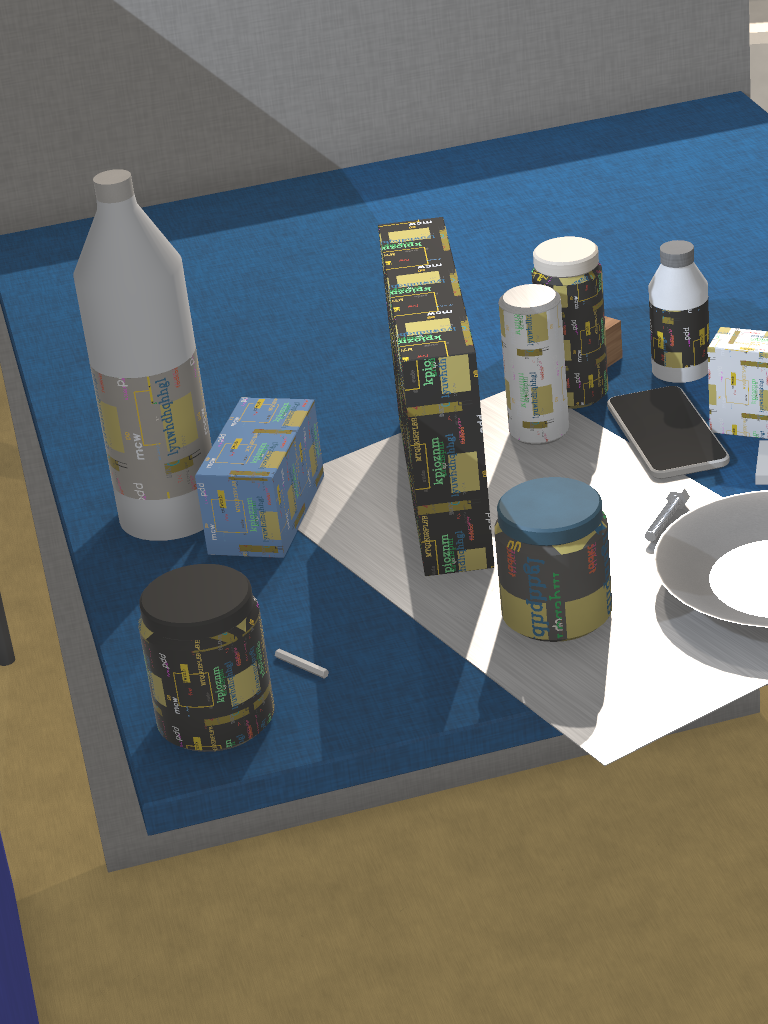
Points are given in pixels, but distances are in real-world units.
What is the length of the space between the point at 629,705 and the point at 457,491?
9.41 inches

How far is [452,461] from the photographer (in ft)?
5.705

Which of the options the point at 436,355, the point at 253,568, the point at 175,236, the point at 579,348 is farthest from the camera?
the point at 175,236

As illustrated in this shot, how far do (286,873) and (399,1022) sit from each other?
1.056 feet

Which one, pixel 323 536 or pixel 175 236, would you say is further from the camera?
pixel 175 236

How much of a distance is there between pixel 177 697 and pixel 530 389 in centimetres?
48.9

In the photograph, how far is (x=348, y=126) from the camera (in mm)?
2522

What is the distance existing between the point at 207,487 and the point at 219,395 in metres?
0.295

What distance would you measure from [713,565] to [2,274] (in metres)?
0.962

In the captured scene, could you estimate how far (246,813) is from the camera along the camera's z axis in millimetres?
2952

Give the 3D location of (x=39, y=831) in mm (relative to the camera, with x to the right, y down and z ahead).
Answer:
(-467, 433, 3029)

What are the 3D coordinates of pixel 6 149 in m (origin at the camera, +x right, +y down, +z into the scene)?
(-0.411, -0.394, 2.432)

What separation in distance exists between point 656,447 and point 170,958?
1.175 m

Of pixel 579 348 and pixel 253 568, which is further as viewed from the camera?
pixel 579 348

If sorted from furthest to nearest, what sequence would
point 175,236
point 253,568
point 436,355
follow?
point 175,236 > point 253,568 > point 436,355

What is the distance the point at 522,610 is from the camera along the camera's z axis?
1685 mm

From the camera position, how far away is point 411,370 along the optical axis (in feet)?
5.563

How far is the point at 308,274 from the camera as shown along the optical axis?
7.573 feet

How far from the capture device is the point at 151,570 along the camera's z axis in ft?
6.047

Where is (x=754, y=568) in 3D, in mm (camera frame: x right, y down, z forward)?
(290, 44, 1747)

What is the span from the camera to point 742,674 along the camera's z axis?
163.6cm

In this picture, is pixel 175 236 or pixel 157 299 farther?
pixel 175 236

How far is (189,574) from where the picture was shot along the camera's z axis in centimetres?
161.8
